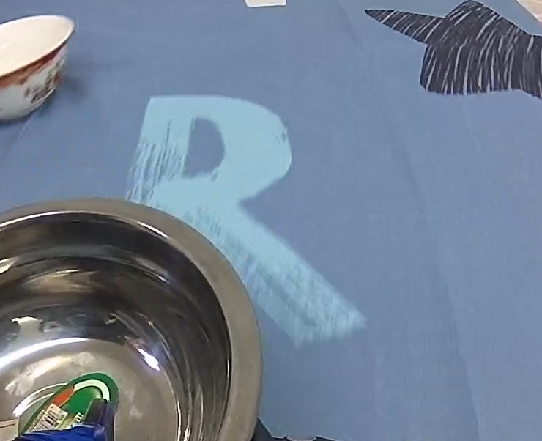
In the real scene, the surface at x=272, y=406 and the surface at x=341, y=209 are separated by 0.119 metres, point to point.
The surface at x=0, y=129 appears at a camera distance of 0.371 metres.
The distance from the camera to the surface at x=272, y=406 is 0.206 metres.
